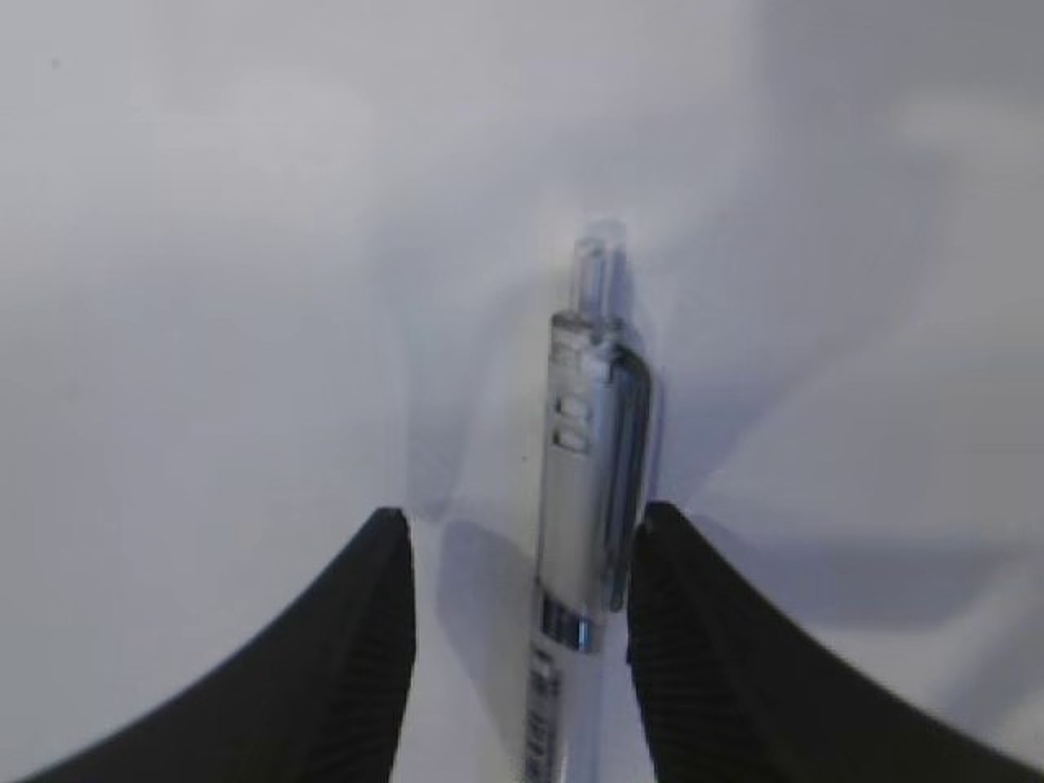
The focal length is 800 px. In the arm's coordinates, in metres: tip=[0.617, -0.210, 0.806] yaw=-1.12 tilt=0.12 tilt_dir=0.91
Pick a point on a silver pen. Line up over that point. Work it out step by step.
Silver pen: pixel (584, 540)
Where the gripper would land: (520, 496)
Error right in the picture ≈ 0.010 m
Error up in the picture ≈ -0.003 m
Picture right, in the arm's axes = (cos(yaw), sin(yaw)) = (cos(-1.12), sin(-1.12)) = (0.436, -0.900)
Picture up, in the arm's axes = (-sin(yaw), cos(yaw)) = (0.900, 0.436)
Move = error right · picture right + error up · picture up = 0.010 · (0.436, -0.900) + (-0.003) · (0.900, 0.436) = (0.002, -0.010) m
Target = tip + move = (0.617, -0.210) + (0.002, -0.010) = (0.619, -0.220) m
Length of the move = √(0.002² + (-0.010)²) = 0.010 m
Lined up before moving (within 0.02 m)? 0.010 < 0.02, so yes
